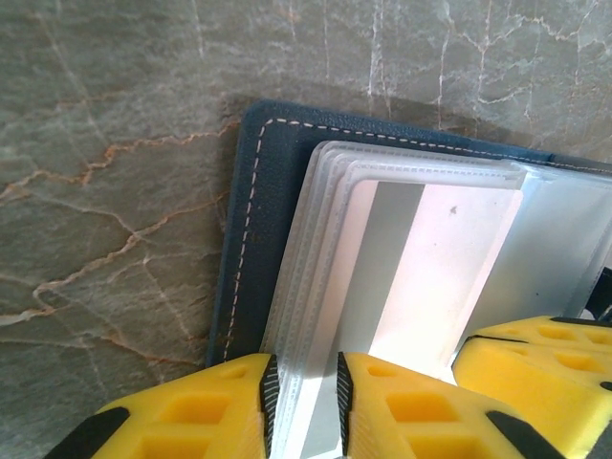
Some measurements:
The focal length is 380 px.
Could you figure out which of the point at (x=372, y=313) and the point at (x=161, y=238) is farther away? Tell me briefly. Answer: I'd go with the point at (x=372, y=313).
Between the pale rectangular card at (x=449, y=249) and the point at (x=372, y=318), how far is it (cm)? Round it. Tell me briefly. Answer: It comes to 3 cm.
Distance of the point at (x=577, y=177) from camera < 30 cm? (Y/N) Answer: Y.
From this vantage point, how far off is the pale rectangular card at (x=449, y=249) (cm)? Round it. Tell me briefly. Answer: Estimated at 10 cm.
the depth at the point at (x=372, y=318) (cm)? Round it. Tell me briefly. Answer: Its depth is about 9 cm.
